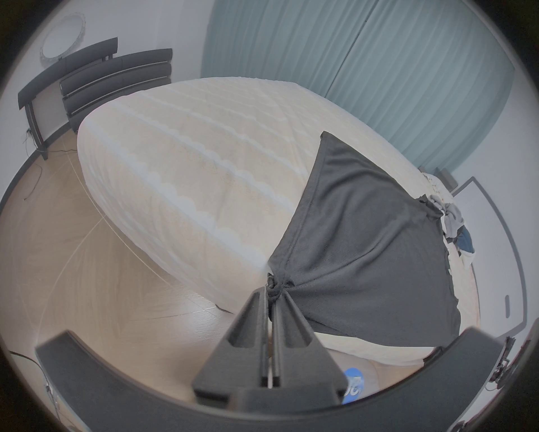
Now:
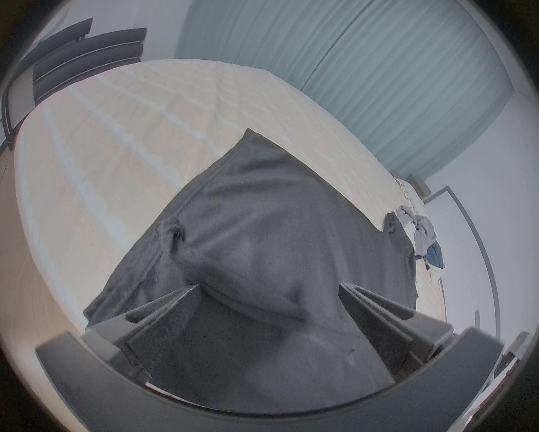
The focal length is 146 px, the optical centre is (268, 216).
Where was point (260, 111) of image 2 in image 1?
[313, 122]
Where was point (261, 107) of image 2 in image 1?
[312, 118]
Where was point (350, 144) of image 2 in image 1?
[379, 144]
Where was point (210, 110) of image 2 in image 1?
[284, 121]
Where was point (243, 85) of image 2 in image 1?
[289, 100]
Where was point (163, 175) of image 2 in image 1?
[283, 163]
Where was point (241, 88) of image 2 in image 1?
[290, 103]
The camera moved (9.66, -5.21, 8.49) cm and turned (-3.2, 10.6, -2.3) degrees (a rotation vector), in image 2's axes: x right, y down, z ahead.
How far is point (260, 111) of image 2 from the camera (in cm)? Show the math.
Match in image 1: (313, 122)
Lens distortion: too large to triangulate
Depth ≈ 30.3 cm
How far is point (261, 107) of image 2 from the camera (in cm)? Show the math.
Match in image 1: (312, 118)
Lens distortion: too large to triangulate
Depth ≈ 32.3 cm
